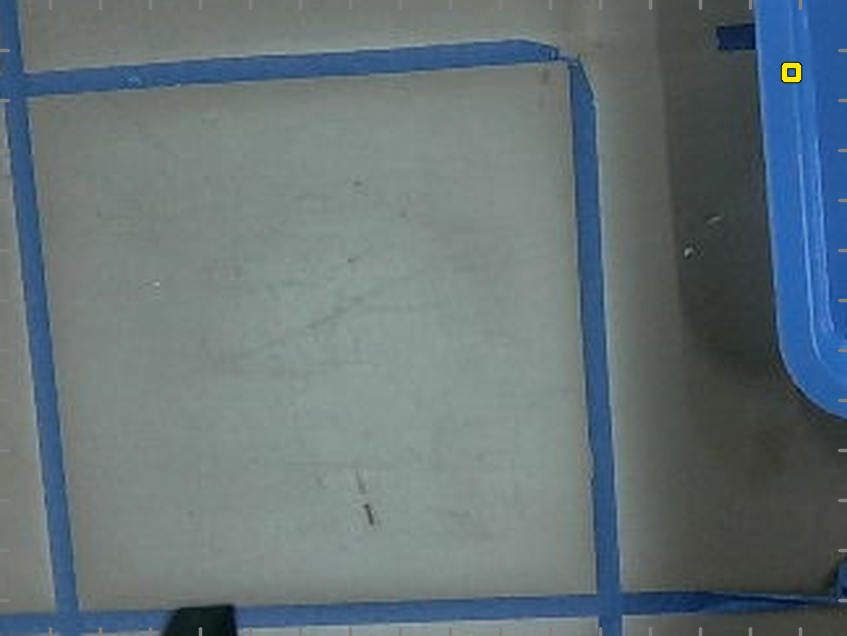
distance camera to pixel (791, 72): 46.3cm
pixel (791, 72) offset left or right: Right: 8.8cm
